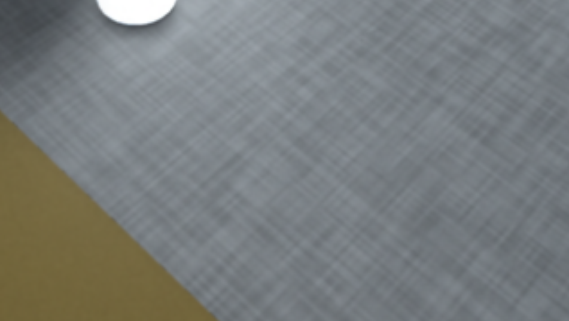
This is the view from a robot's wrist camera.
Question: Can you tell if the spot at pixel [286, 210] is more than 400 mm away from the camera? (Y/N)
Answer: N

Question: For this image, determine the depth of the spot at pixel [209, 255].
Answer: It's roughly 16.1 cm from the lens.

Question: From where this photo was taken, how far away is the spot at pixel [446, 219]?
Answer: The spot at pixel [446, 219] sits about 17.5 cm away.

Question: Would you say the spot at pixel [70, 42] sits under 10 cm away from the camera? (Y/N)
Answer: N

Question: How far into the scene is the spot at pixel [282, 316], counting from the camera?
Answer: It's roughly 15.5 cm from the lens.

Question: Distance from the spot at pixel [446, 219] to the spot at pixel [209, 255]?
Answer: It's about 6.4 cm.

